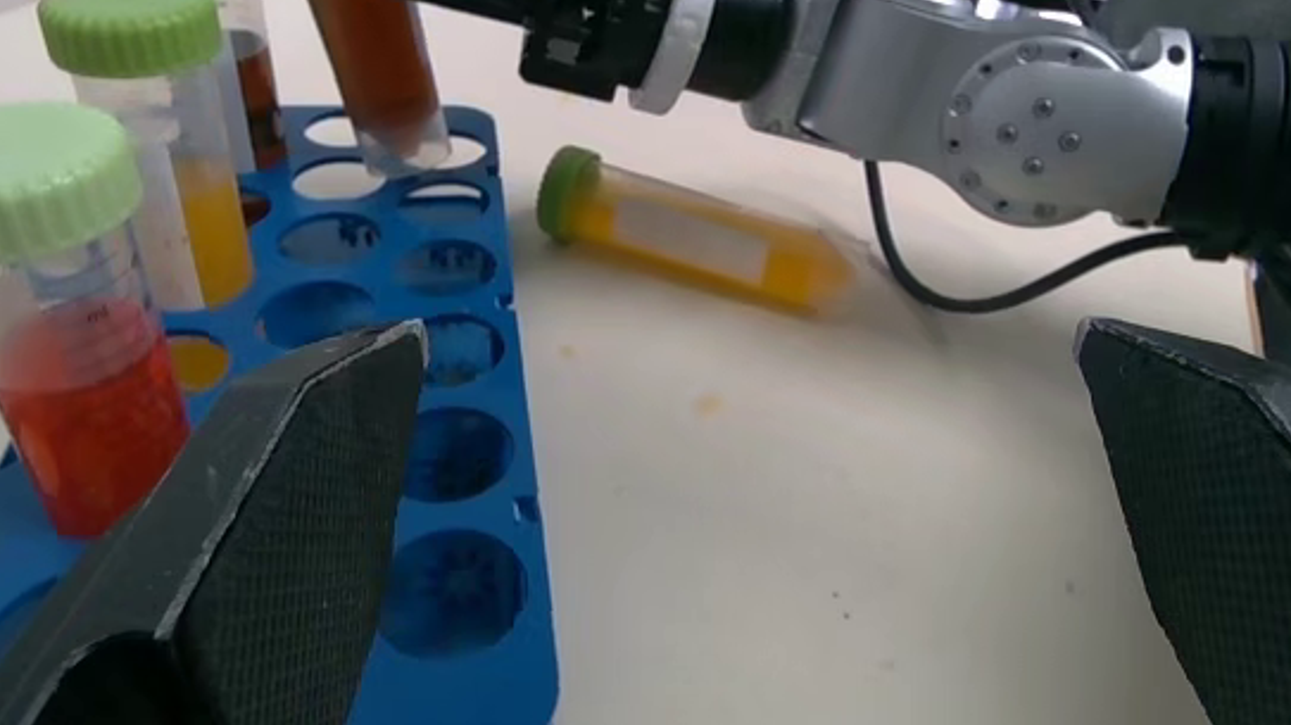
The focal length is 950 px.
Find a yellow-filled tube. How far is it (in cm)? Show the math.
Pixel: (695, 238)
Edges: (544, 186), (845, 289)
Size in the image = √((845 − 544)² + (289 − 186)²) = 318 px
True size ≈ 11.0 cm
Distance = focal length × true size ÷ size in the image = 950 × 11.0 ÷ 318 = 32.9 cm
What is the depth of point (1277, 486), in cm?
6.8
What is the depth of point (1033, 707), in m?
0.21
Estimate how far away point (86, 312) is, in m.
0.15
